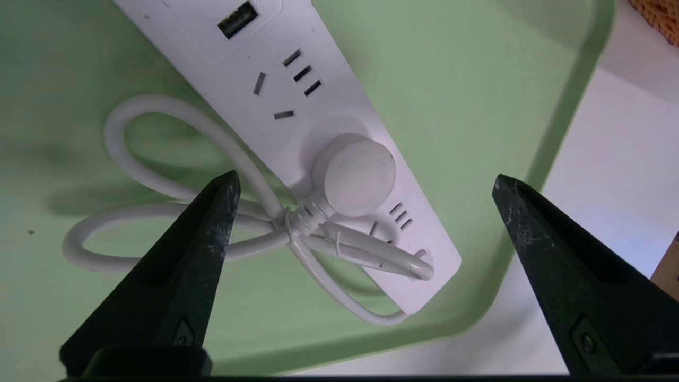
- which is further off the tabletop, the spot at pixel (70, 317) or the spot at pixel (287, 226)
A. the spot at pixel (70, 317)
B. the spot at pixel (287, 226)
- B.
